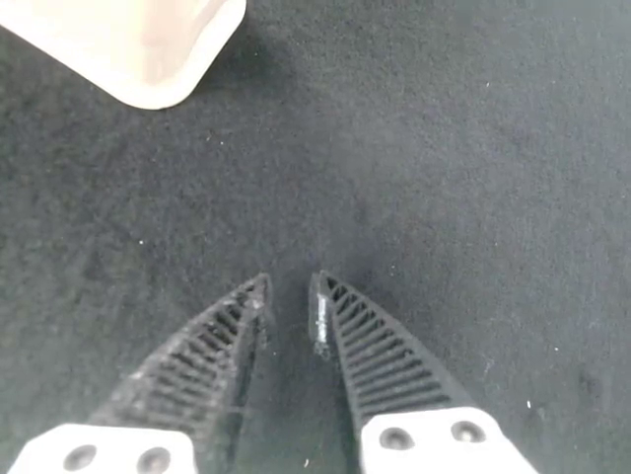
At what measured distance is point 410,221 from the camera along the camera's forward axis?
7.67 inches

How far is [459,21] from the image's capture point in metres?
0.23

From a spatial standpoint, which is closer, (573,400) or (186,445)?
(186,445)

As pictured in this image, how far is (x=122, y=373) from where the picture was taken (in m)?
0.14

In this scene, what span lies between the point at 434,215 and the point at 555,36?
0.14m

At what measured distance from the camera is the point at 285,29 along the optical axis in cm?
19.1

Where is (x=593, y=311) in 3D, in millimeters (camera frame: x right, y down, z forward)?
(142, 41, 225)

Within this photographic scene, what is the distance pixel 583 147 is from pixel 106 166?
0.24 m

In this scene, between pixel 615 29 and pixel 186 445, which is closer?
pixel 186 445

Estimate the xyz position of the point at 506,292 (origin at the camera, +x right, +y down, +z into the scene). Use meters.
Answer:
(0.091, 0.029, 0.207)

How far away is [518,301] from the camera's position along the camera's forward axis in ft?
0.68

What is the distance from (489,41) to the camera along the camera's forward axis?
235mm

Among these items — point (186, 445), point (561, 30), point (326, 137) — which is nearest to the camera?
point (186, 445)

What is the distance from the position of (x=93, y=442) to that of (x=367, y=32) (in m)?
0.19

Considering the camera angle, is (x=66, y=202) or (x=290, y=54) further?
(x=290, y=54)

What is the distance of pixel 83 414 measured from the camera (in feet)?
0.45

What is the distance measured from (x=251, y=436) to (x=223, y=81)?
0.13 m

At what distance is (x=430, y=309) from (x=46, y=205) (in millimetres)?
149

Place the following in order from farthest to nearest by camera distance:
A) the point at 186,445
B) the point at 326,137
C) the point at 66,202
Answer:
the point at 326,137
the point at 66,202
the point at 186,445

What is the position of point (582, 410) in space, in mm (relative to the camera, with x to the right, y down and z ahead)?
(128, 85, 210)

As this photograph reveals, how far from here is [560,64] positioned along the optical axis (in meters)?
0.25

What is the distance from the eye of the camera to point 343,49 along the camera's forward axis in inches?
7.85

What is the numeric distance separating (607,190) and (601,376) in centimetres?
10.0
